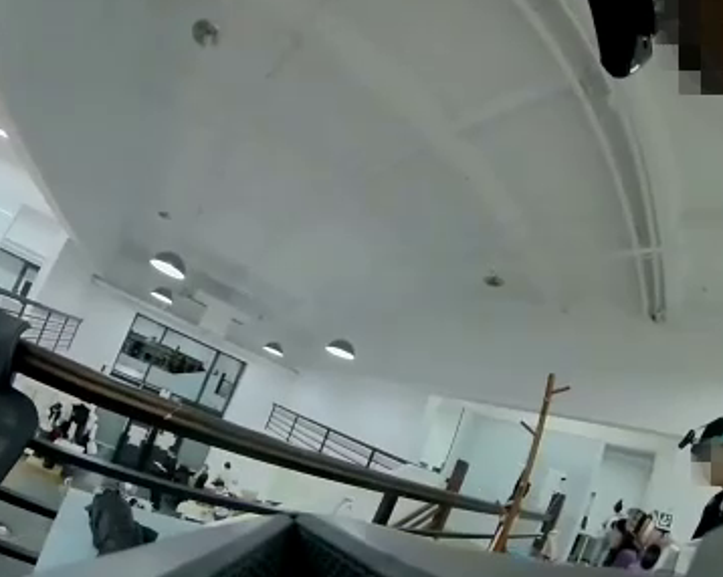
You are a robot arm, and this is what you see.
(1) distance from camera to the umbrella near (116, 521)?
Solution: Looks like 30 cm.
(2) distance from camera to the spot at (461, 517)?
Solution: Looks like 365 cm.
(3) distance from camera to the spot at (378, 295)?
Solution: Looks like 524 cm.
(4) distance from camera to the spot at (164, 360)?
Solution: Looks like 550 cm.
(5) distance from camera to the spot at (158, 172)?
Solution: Looks like 354 cm.
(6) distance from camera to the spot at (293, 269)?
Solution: Looks like 522 cm.
